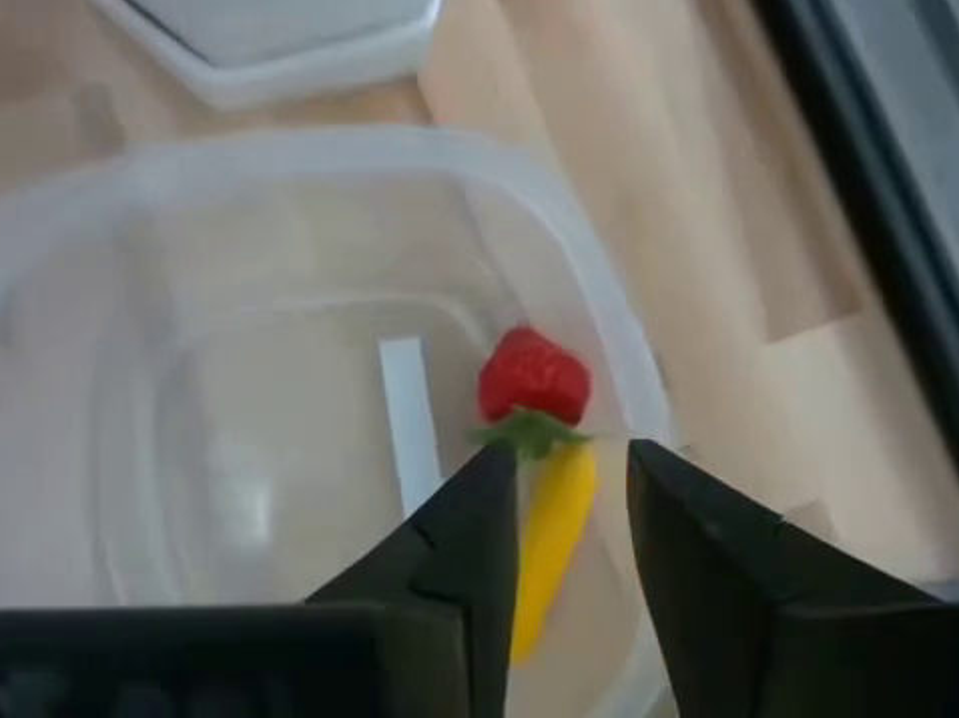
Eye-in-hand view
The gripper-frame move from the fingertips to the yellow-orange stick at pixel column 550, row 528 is 0.4 cm to the left, 4.7 cm down and 5.0 cm forward.
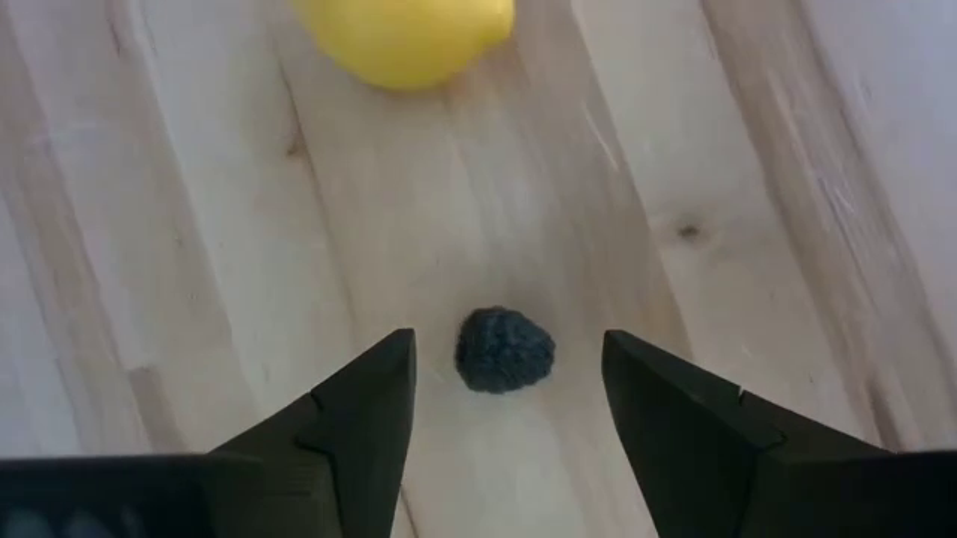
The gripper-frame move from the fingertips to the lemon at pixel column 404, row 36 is 2.7 cm to the left, 6.7 cm up and 3.3 cm forward.
